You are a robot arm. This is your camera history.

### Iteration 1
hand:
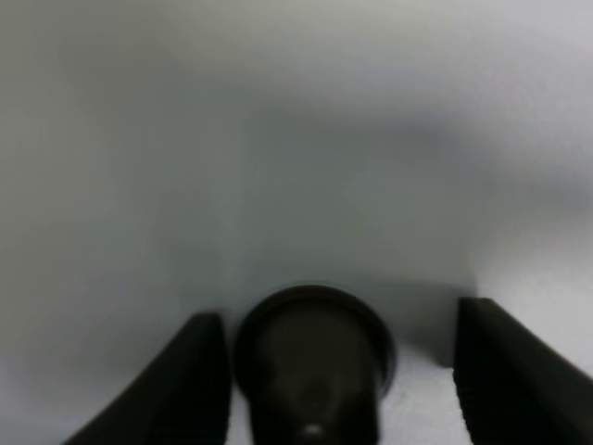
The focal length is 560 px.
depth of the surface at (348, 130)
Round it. About 0.12 meters
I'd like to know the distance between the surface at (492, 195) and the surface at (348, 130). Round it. About 0.03 meters

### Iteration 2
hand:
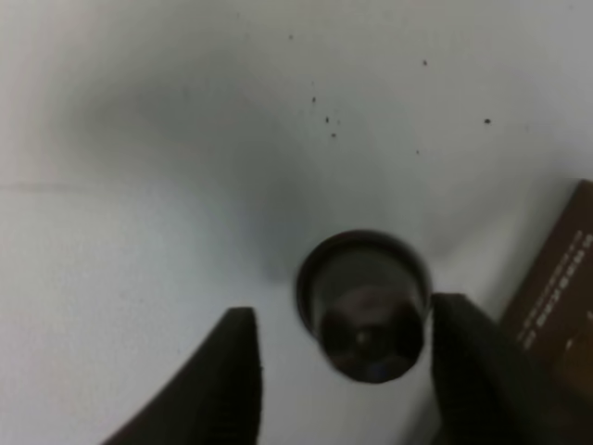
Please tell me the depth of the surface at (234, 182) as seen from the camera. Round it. About 0.15 meters
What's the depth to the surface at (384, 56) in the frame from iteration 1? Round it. About 0.11 meters
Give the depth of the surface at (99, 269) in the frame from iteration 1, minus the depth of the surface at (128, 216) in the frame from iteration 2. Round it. -0.03 meters
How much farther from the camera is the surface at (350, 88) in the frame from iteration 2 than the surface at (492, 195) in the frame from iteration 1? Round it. 0.02 meters
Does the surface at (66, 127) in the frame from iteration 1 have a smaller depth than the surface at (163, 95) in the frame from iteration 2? Yes
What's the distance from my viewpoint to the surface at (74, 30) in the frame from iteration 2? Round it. About 0.14 meters
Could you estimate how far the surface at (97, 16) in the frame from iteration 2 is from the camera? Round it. About 0.14 meters
